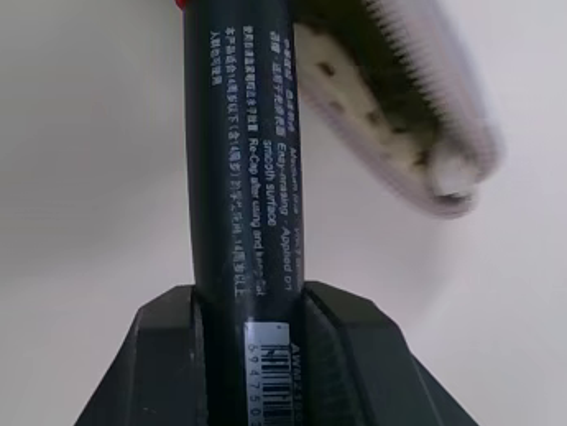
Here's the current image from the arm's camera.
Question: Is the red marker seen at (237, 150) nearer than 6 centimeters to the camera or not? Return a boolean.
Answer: false

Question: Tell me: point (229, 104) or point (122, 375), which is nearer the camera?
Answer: Looks like point (122, 375).

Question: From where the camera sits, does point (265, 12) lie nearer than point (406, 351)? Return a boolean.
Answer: false

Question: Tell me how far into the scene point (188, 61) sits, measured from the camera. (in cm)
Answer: 9.6 centimeters.

